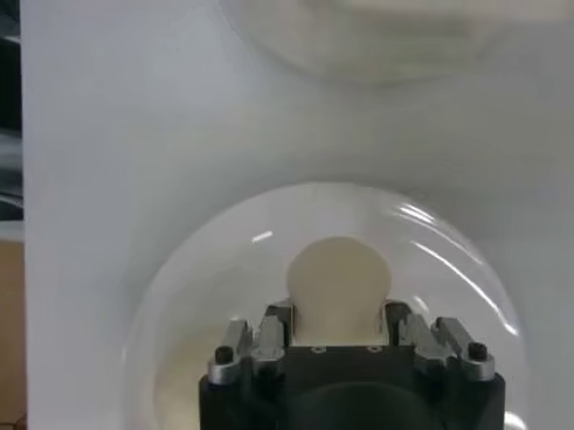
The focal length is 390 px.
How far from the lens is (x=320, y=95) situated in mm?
320

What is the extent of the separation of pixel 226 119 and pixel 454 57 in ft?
0.65

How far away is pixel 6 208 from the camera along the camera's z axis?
34.02 inches

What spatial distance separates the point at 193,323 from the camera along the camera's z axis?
0.30 meters

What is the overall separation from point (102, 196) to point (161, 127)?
0.07 metres

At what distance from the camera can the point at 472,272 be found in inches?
11.56

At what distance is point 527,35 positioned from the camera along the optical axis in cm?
31.2

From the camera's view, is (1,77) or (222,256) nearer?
(222,256)

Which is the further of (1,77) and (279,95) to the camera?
(1,77)

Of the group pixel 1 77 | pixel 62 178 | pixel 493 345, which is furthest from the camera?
pixel 1 77

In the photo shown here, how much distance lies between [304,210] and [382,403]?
0.609 ft

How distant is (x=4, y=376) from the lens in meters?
1.09

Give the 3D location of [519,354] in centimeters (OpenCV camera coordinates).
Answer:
(18.7, 11.2, 29.1)

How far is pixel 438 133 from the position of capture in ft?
1.03

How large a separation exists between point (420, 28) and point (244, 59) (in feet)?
0.49

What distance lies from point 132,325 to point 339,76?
0.26 m

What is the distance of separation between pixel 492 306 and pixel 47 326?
1.176 feet

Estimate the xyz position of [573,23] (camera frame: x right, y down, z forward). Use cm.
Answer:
(24.5, -16.4, 30.9)

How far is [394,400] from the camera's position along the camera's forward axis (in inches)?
4.92

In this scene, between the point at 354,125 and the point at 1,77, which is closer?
the point at 354,125

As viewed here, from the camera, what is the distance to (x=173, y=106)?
1.068 feet

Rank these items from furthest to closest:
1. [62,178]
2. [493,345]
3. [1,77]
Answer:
1. [1,77]
2. [62,178]
3. [493,345]

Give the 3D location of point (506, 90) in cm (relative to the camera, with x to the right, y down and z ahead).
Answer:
(18.6, -10.6, 31.2)
